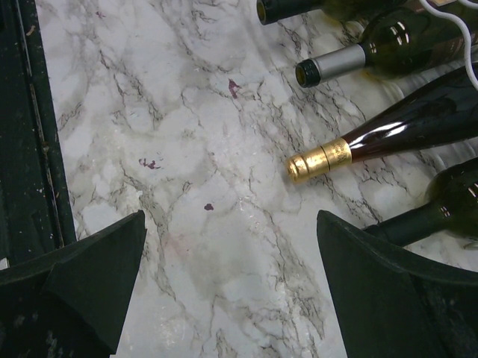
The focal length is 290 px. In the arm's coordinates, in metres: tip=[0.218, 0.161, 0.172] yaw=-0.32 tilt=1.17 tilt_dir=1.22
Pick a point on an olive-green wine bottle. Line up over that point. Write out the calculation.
Olive-green wine bottle: pixel (450, 210)
Spot straight below the gripper: (228, 245)
Error right in the image ~ 0.198 m
Error up in the image ~ 0.022 m
Image right, in the arm's axes = (cos(yaw), sin(yaw)) = (cos(-0.32), sin(-0.32)) = (0.949, -0.315)
Image up, in the arm's axes = (-sin(yaw), cos(yaw)) = (0.315, 0.949)
Move = error right * image right + error up * image up = 0.198 * (0.949, -0.315) + 0.022 * (0.315, 0.949) = (0.195, -0.041) m
Goal = tip + move = (0.218, 0.161) + (0.195, -0.041) = (0.413, 0.120) m
Distance to move = sqrt(0.195**2 + (-0.041)**2) = 0.199 m
Already lined up (within 0.02 m)? 0.199 >= 0.02, so no
